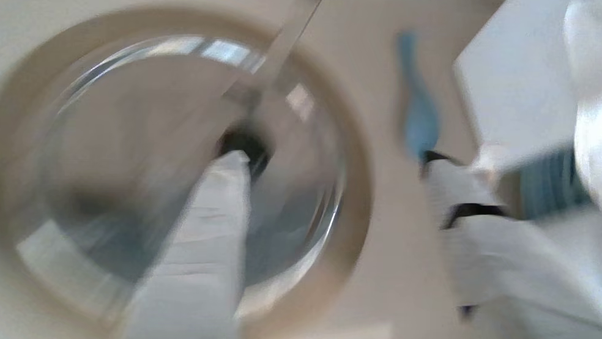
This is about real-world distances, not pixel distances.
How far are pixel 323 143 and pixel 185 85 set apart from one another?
13.5 cm

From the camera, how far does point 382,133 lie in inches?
15.45

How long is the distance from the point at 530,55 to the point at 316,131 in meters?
0.201

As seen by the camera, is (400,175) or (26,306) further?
(400,175)

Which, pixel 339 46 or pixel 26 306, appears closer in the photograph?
pixel 26 306

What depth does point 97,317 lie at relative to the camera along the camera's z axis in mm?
275

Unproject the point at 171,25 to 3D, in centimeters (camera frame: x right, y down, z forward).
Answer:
(-12.2, -13.6, 37.5)

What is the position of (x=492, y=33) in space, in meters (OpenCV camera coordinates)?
(0.188, -0.134, 0.385)

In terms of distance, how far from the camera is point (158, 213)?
1.001ft

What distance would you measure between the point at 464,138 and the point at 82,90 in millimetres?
363

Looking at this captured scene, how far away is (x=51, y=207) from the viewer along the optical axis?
290 millimetres

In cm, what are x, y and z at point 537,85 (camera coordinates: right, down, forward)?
(20.6, -7.3, 34.0)

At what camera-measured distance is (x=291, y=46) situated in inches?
15.64

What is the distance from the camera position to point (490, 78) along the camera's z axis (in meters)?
0.394

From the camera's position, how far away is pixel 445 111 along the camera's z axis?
1.368 feet

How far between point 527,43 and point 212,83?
283 millimetres

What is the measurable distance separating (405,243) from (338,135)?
0.386ft

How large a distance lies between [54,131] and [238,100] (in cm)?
15.0

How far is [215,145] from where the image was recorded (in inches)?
13.21

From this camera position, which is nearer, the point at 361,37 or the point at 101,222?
the point at 101,222

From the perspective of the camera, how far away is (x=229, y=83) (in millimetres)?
367
